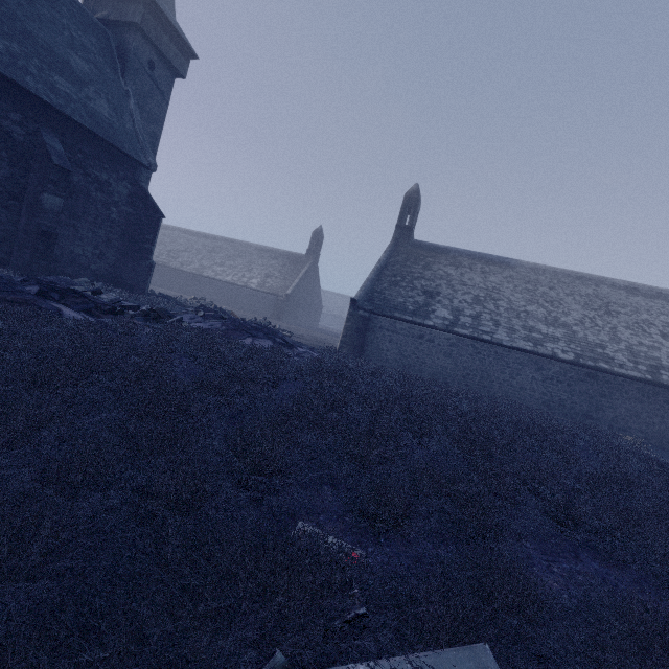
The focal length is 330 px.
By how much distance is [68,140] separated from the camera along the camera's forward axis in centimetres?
1388

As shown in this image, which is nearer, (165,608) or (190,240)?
(165,608)

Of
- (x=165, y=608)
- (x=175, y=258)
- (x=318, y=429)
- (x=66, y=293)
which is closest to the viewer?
(x=165, y=608)

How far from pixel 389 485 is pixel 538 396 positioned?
16697mm

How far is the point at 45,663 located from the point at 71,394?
3.17 metres

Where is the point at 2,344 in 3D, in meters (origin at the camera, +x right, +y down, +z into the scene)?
(-4.59, 0.14, 4.62)

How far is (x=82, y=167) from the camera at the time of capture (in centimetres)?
1463

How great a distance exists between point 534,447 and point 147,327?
1076cm

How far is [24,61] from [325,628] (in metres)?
19.4

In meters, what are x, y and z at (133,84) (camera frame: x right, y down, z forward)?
(-10.88, -13.54, 18.09)

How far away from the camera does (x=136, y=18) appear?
16922 mm

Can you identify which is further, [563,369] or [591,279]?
[591,279]

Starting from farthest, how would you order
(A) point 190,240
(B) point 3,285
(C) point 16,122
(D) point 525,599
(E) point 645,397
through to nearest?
(A) point 190,240 → (E) point 645,397 → (C) point 16,122 → (B) point 3,285 → (D) point 525,599

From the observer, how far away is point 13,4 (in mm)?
12609

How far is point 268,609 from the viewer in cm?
156

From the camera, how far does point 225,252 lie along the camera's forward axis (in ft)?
146

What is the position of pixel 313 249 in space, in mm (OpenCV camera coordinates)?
(-2847, -11318, 44438)

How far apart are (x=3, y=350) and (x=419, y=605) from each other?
19.4ft

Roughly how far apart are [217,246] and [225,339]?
39.4 m

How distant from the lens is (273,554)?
6.03 ft

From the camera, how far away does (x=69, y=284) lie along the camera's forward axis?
11.8 meters

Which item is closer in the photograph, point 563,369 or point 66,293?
point 66,293

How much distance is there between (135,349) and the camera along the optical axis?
20.1 ft
